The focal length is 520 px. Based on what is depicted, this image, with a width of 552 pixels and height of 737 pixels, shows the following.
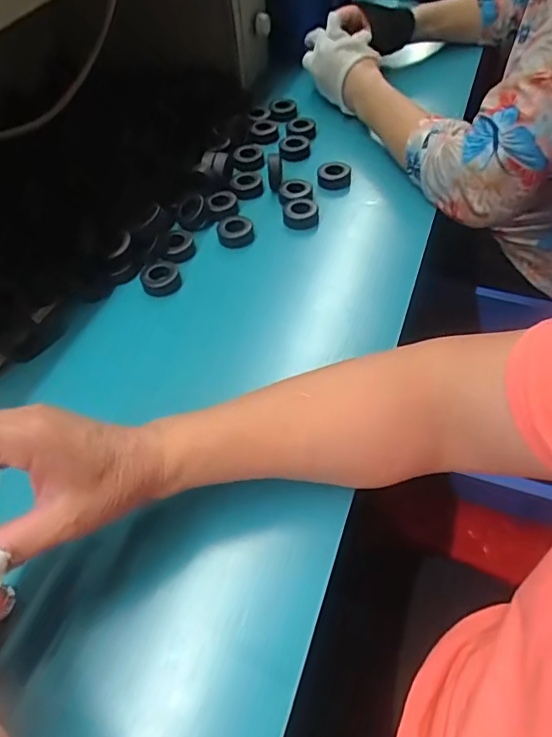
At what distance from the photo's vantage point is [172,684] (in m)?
0.338

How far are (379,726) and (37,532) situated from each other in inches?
15.90

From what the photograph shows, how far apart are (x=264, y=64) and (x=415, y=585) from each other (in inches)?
32.63

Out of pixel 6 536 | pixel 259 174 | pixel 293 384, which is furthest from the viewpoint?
pixel 259 174

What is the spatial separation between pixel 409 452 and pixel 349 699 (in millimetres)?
319

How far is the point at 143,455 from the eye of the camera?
0.983 ft

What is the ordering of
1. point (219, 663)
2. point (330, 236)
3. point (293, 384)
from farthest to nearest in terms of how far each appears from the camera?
point (330, 236)
point (293, 384)
point (219, 663)

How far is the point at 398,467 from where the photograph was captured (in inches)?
13.17

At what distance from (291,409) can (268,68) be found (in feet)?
2.506

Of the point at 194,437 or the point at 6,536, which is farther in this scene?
the point at 194,437

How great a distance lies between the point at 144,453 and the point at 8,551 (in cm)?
8.3

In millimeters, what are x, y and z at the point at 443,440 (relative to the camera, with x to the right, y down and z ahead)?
(103, 44, 319)

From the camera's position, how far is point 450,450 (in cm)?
32.2

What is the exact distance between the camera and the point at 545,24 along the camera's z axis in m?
0.480

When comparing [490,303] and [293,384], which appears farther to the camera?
[490,303]

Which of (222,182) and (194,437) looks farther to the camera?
(222,182)

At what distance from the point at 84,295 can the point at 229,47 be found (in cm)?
50.8

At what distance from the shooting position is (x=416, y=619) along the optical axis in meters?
0.504

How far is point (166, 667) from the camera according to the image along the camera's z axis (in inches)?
13.43

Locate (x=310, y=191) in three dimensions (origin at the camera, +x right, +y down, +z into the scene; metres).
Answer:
(0.039, -0.196, 0.575)

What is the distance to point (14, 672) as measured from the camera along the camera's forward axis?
0.314 m

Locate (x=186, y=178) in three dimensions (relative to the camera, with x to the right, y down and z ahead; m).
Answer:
(-0.103, -0.219, 0.599)

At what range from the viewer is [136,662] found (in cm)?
33.9
